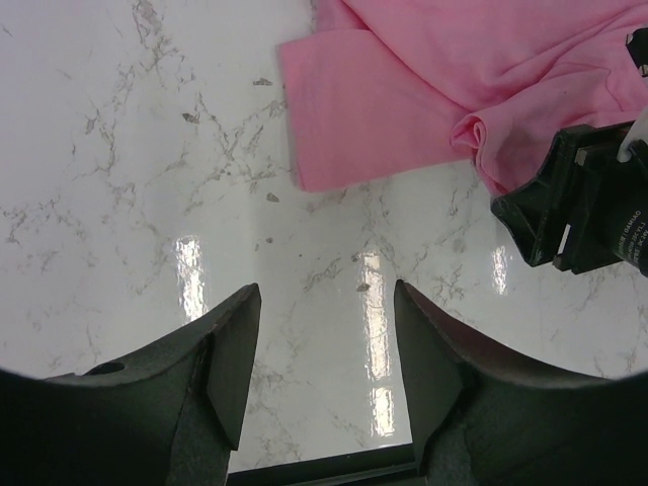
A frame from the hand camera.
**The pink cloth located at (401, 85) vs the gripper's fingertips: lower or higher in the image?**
higher

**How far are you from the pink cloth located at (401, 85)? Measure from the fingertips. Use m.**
roughly 0.247 m

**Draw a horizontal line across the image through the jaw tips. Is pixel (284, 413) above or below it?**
below

